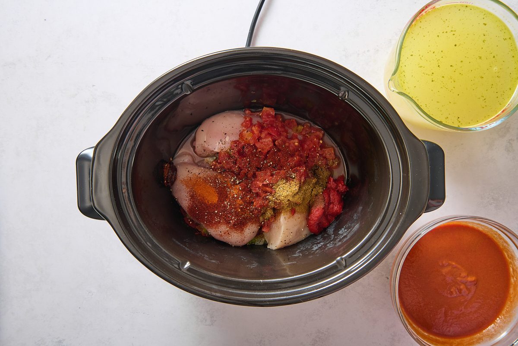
What would you say the width of the red sauce at <455, 281> is? Answer: approx. 14.3 centimeters
Measure the raw chicken breast at <212, 203> for me, longest side. Answer: approx. 13.7 centimeters
